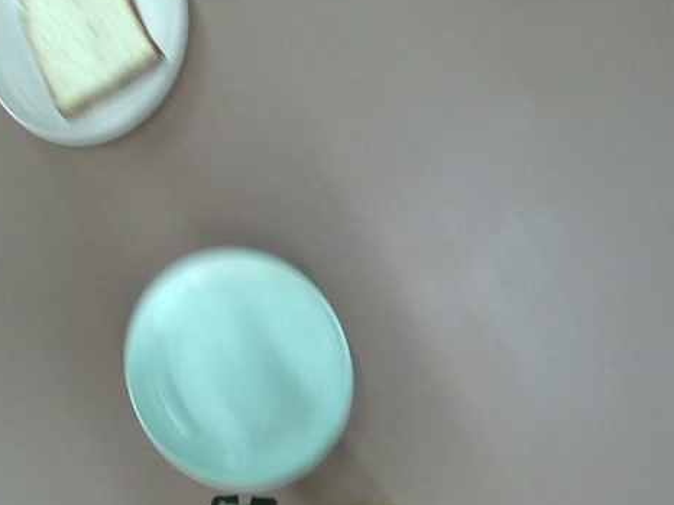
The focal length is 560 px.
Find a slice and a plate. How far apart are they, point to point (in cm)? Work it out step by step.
Slice: at (93, 44), depth ~ 48.1 cm
Plate: at (237, 359), depth ~ 48.7 cm
Difference across the image ~ 30.1 cm
Depth difference = 48.7 - 48.1 = 0.6 cm
Distance = sqrt(difference across the image**2 + depth difference**2) = sqrt(30.1**2 + 0.6**2) = 30.1 cm
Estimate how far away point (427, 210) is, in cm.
44.8
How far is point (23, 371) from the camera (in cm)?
54.6
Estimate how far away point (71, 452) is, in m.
0.543
